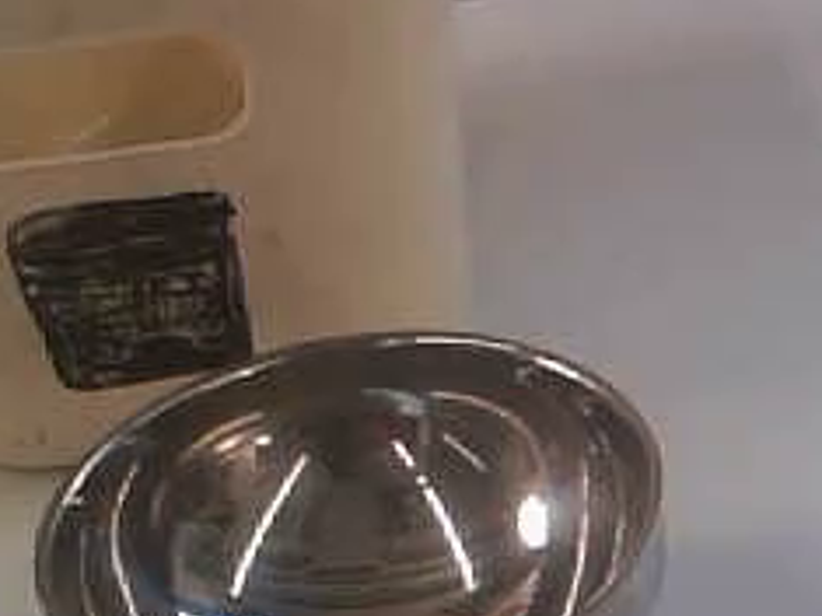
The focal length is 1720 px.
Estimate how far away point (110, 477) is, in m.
0.366
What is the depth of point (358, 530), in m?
0.373
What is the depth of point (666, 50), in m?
0.669
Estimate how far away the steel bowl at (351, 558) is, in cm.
33.6
